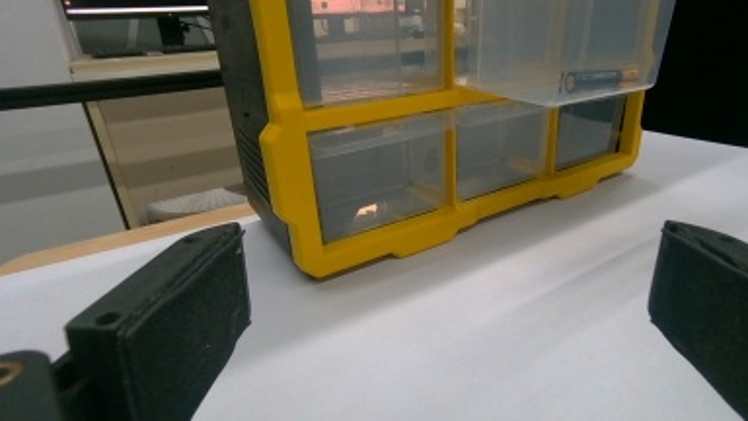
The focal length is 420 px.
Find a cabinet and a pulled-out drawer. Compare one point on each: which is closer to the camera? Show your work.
Cabinet: pixel (378, 133), depth ≈ 28.8 cm
Pulled-out drawer: pixel (563, 38), depth ≈ 24.1 cm
Depths: 24.1 < 28.8
Closer to the camera: pulled-out drawer
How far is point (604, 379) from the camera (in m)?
0.214
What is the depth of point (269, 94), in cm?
24.8
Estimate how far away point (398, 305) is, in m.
0.279
